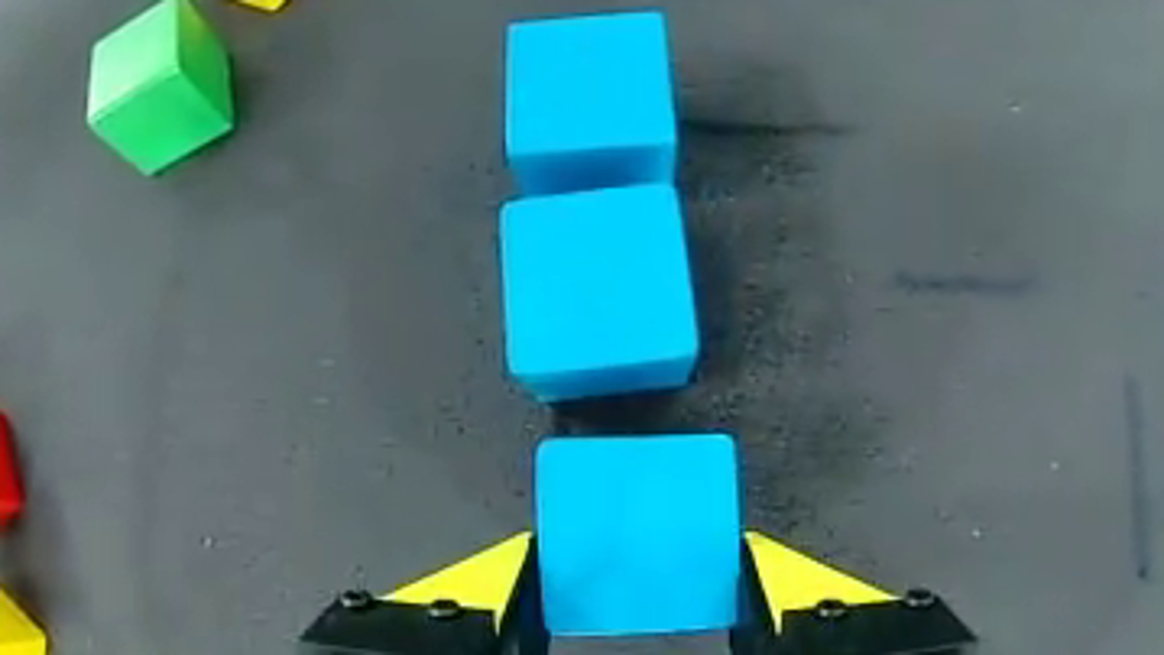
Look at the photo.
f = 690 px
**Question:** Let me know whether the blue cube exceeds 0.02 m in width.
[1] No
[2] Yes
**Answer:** 2

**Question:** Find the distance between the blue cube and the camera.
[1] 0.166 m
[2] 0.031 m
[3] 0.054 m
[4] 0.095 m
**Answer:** 4

